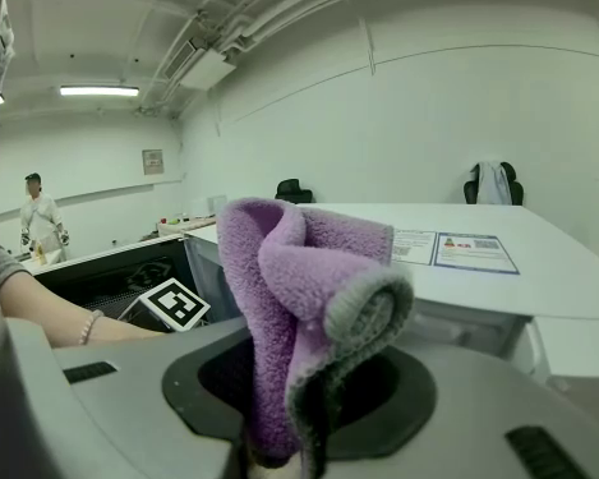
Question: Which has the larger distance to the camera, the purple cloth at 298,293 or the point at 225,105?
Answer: The point at 225,105

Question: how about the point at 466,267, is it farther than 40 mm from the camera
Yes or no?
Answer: Yes

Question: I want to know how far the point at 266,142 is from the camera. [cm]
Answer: 232.9 cm

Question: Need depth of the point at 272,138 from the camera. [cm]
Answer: 225.2 cm

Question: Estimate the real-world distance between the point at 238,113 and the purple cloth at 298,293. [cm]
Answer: 323.3 cm

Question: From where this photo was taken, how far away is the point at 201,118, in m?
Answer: 3.140 m

